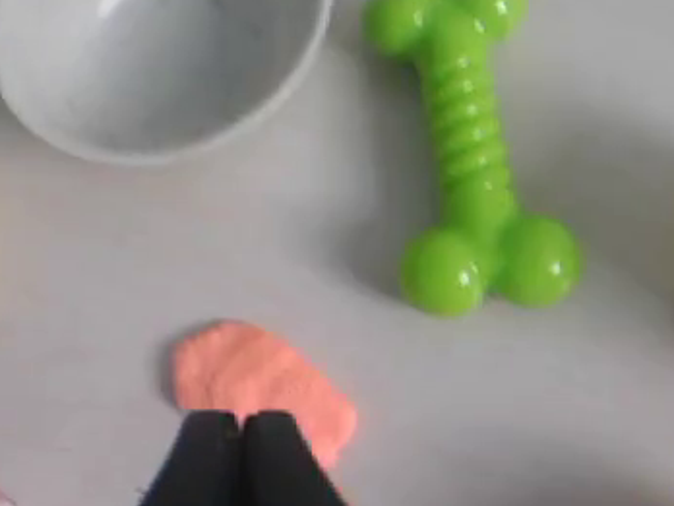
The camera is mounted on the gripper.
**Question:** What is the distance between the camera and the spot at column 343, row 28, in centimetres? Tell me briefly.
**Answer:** Looking through the camera, the spot at column 343, row 28 is about 37.9 cm away.

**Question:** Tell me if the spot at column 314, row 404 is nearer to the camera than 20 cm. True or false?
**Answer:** false

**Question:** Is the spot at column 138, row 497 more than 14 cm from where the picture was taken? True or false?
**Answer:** true

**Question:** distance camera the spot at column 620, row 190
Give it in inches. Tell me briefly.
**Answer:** The distance between the lens and the spot at column 620, row 190 is 13.8 in.

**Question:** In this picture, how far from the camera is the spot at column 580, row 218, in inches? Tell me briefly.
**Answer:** The spot at column 580, row 218 appears at a camera distance of 13.7 in.

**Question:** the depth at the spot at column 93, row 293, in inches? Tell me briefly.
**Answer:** Along the camera's viewing axis, the spot at column 93, row 293 is 14.0 in out.

